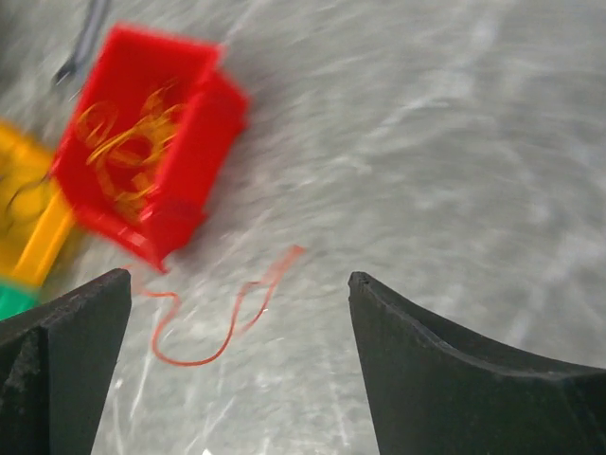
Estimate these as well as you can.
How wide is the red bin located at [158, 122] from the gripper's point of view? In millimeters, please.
131 mm
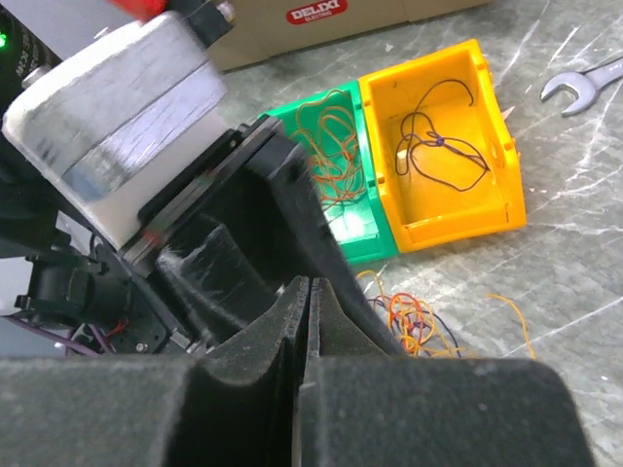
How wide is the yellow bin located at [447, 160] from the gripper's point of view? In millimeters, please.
121 mm
